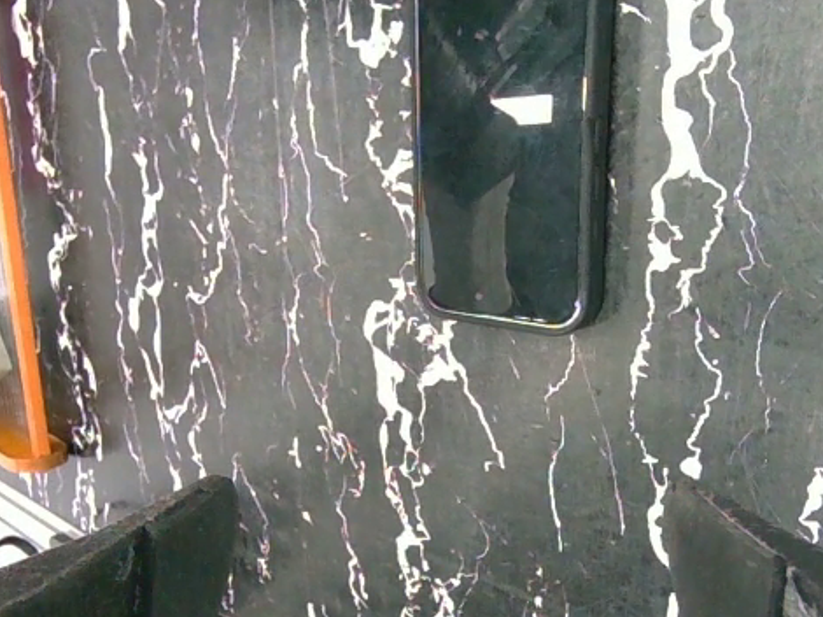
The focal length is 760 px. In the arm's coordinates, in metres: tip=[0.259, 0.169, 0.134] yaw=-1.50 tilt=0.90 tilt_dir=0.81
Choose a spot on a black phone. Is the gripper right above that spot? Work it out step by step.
Black phone: pixel (515, 28)
Going straight down, the gripper lands at: (707, 385)
Error right in the image ≈ -0.065 m
Error up in the image ≈ 0.109 m
Image right, in the arm's axes = (cos(yaw), sin(yaw)) = (cos(-1.50), sin(-1.50)) = (0.071, -0.997)
Image up, in the arm's axes = (-sin(yaw), cos(yaw)) = (0.997, 0.071)
Move = error right × image right + error up × image up = -0.065 × (0.071, -0.997) + 0.109 × (0.997, 0.071) = (0.104, 0.073) m
Goal = tip + move = (0.259, 0.169) + (0.104, 0.073) = (0.363, 0.242) m
Length of the move = √(0.104² + 0.073²) = 0.127 m
Lined up (within 0.02 m)? 0.127 ≥ 0.02, so no
